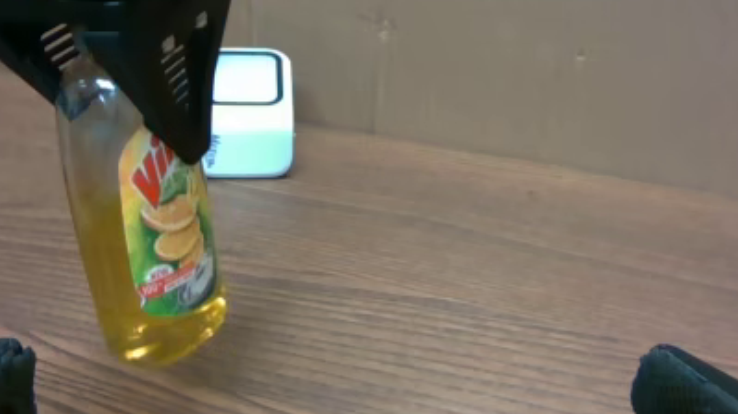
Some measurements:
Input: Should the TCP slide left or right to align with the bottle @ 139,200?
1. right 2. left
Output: 2
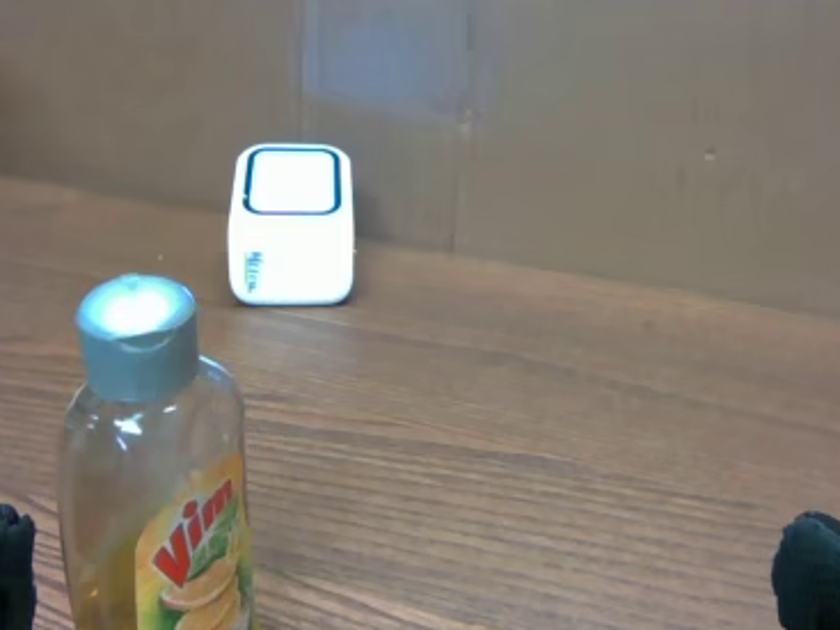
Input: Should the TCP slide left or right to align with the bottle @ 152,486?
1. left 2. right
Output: 1
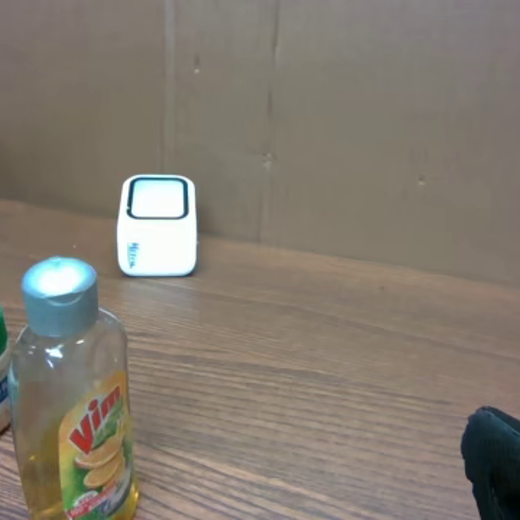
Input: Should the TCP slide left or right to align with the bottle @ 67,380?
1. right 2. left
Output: 2
